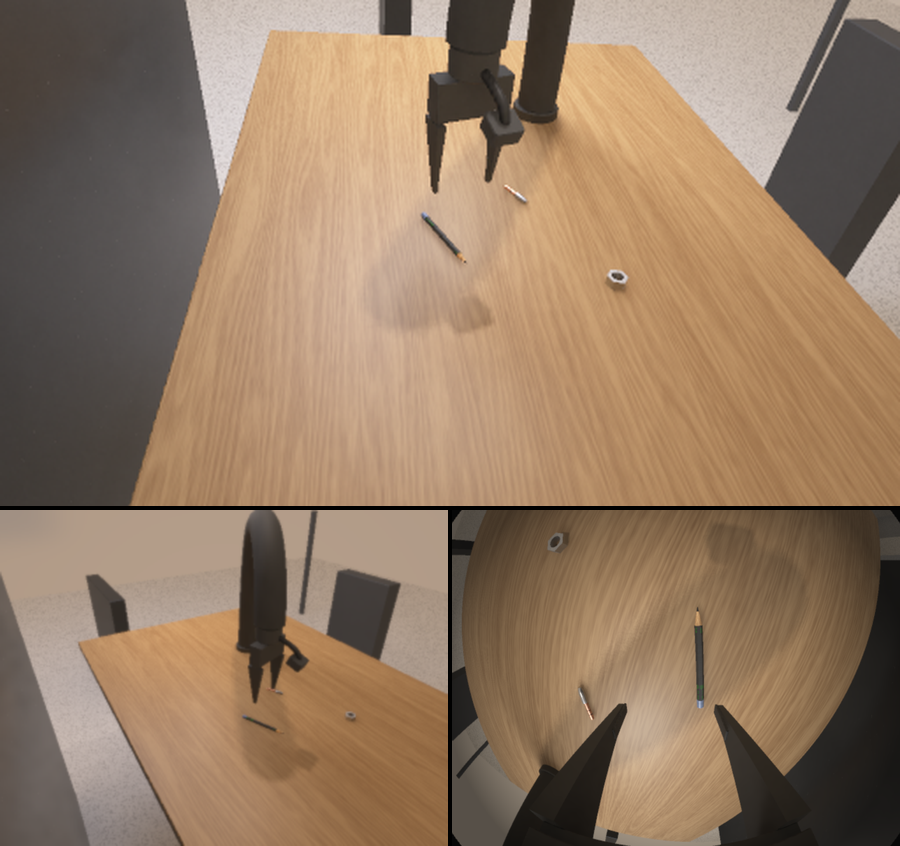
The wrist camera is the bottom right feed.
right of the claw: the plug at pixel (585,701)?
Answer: No
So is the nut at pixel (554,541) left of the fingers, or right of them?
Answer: Left
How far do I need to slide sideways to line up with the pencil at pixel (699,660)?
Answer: 3.3 cm right
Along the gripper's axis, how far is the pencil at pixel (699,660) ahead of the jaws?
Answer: ~6.2 cm
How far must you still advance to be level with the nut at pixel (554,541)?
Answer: ~6.9 cm
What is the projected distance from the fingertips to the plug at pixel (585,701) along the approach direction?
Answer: ~6.6 cm
